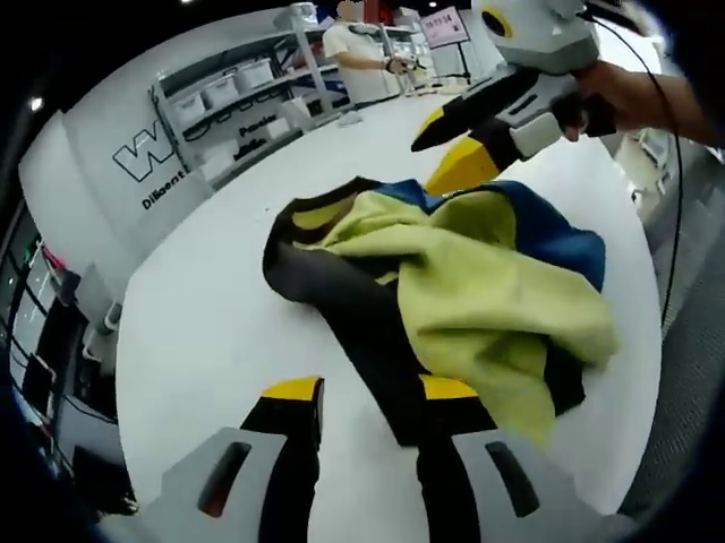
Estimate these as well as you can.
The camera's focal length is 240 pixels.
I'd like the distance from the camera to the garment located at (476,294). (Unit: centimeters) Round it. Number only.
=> 11
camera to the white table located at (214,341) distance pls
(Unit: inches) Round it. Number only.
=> 9
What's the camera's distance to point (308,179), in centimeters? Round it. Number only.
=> 47
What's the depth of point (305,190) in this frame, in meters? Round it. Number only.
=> 0.42
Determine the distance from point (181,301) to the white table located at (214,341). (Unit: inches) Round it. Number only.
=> 6
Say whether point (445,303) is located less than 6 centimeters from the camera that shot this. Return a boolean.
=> False
